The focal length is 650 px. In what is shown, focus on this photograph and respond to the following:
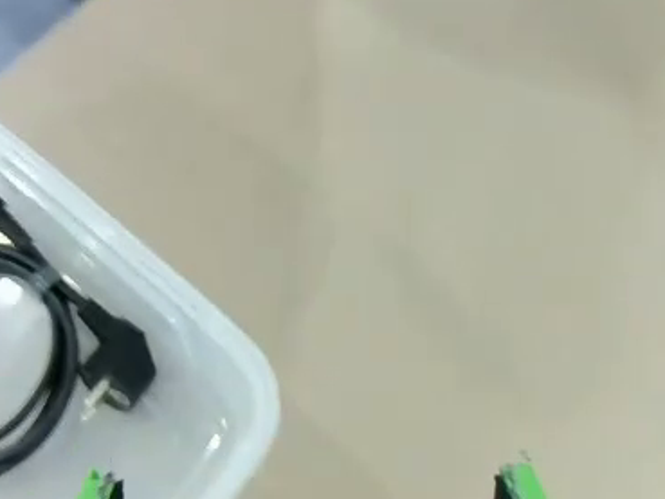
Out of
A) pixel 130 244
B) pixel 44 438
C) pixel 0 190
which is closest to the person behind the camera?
pixel 130 244

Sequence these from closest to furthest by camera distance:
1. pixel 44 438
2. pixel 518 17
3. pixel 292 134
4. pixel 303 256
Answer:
pixel 44 438, pixel 303 256, pixel 292 134, pixel 518 17

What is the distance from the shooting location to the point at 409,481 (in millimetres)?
360

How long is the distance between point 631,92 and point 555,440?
0.289 metres

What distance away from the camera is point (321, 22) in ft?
1.563

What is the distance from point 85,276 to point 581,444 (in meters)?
0.316

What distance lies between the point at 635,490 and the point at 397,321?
0.630 feet

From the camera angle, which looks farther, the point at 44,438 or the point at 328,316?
the point at 328,316

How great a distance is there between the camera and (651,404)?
39.2 centimetres

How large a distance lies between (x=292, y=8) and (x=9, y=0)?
1.445 m

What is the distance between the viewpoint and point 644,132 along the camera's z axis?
47.2 cm

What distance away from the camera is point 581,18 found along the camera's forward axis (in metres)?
0.509

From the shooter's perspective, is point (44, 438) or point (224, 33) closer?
point (44, 438)

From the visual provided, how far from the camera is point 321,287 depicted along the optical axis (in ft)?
1.310

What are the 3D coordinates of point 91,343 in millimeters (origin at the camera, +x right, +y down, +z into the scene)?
(-137, 51, 350)

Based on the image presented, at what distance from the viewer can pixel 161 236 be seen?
0.402m

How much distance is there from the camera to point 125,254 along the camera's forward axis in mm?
283

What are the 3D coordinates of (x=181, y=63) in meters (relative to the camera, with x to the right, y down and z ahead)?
(-0.108, -0.135, 0.451)

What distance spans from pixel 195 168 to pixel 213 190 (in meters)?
0.020

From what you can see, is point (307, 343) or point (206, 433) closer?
point (206, 433)

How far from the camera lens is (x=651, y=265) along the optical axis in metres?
0.429

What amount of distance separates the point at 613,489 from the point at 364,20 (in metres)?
0.376

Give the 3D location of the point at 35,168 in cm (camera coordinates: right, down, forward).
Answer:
(-14.2, -4.1, 29.1)
